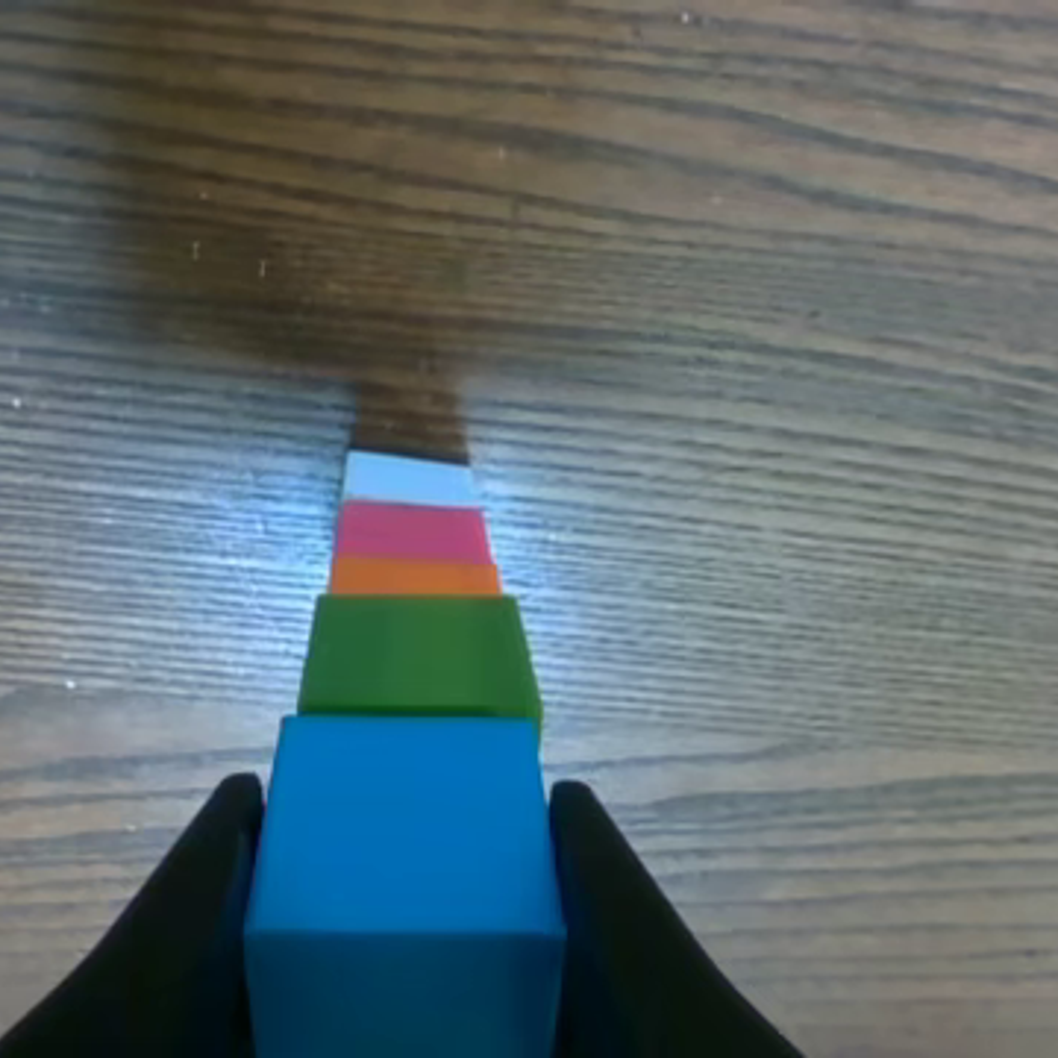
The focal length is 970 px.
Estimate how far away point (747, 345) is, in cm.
19.0
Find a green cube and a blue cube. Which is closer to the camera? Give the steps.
Green cube: at (418, 656), depth ~ 11.0 cm
Blue cube: at (407, 924), depth ~ 7.7 cm
Depths: 7.7 < 11.0
Answer: blue cube
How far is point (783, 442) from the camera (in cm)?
19.8
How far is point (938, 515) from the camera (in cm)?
20.4
